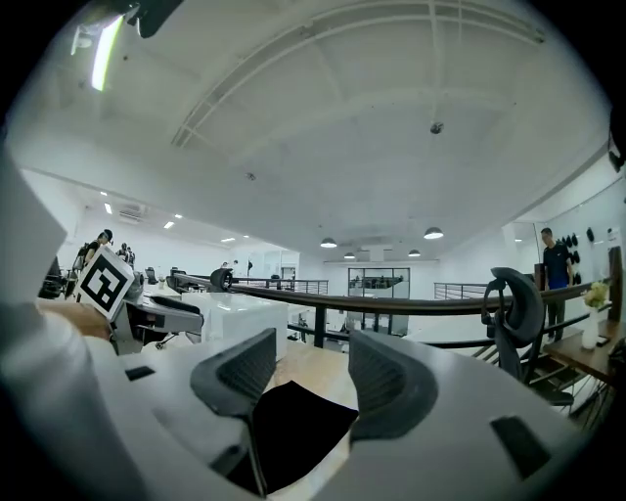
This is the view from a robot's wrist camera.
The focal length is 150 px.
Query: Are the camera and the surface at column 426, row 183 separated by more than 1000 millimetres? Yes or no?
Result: Yes
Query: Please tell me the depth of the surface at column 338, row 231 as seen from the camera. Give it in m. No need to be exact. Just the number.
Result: 5.60
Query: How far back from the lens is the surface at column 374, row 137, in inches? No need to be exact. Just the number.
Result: 80
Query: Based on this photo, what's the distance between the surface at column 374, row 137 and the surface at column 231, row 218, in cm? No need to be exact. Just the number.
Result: 343
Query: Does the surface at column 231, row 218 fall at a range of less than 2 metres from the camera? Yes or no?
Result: No
